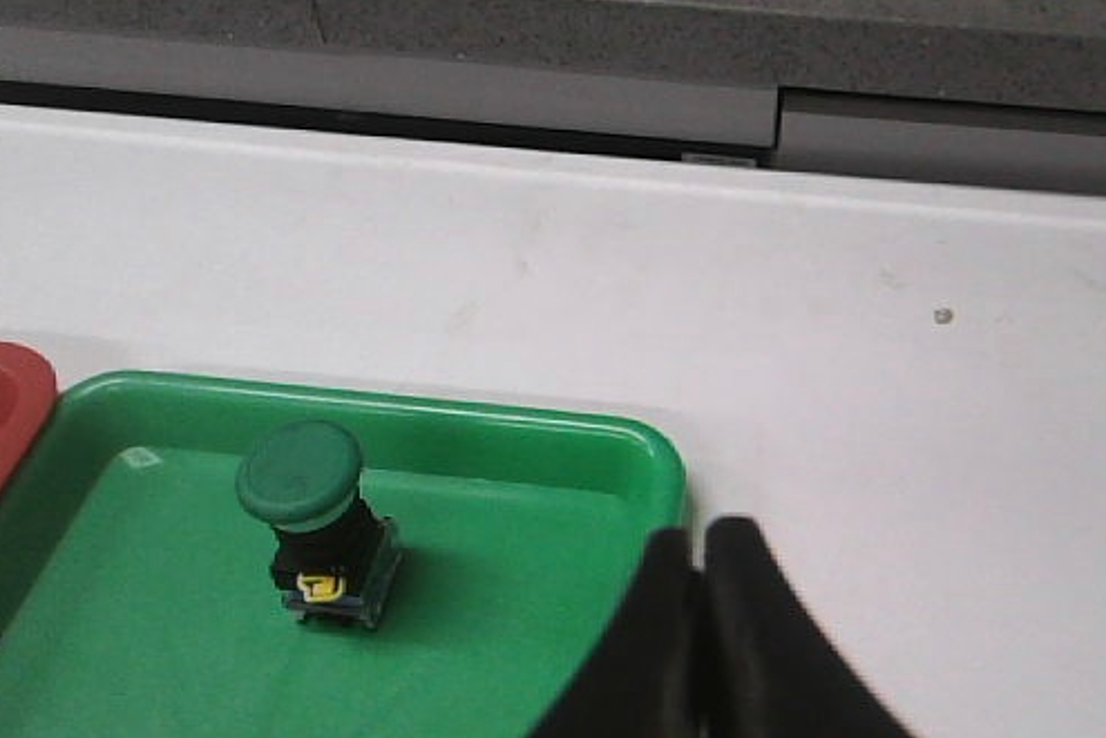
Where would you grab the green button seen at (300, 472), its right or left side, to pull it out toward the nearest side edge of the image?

left

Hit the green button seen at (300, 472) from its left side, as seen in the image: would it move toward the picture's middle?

yes

